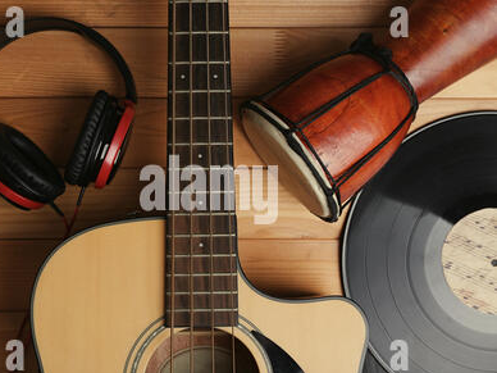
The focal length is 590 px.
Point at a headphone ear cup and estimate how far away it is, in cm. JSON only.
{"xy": [89, 142], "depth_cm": 51.8}
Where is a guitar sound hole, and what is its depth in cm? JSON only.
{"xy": [201, 360], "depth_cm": 55.2}
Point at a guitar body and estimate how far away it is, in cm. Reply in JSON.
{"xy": [136, 337], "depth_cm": 51.8}
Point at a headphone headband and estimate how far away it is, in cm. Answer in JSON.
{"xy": [4, 41], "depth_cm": 57.5}
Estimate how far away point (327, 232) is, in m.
0.611
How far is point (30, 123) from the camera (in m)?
0.607
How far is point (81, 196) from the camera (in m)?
0.586
